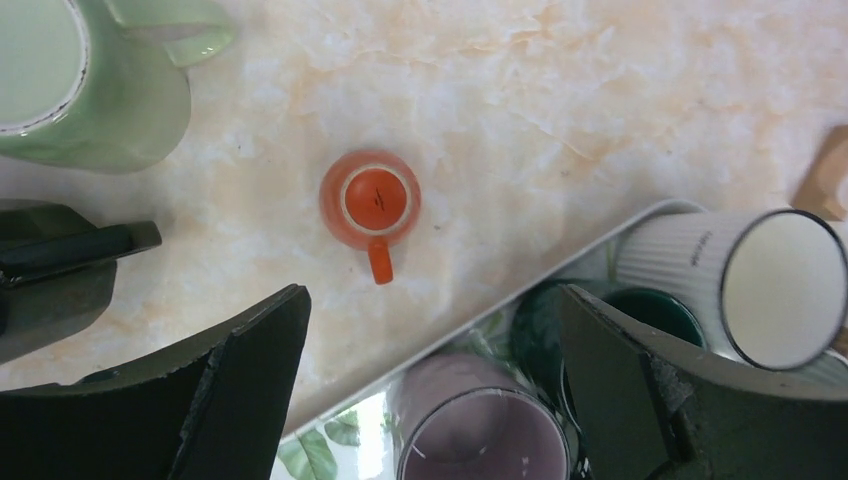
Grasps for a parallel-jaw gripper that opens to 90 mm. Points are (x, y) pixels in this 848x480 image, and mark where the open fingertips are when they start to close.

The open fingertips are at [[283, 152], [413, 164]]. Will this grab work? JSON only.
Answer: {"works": false, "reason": "slips"}

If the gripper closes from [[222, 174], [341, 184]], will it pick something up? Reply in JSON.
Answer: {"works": false, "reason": "finger_hits_object"}

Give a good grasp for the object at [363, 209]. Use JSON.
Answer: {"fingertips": [[306, 214], [419, 222]]}

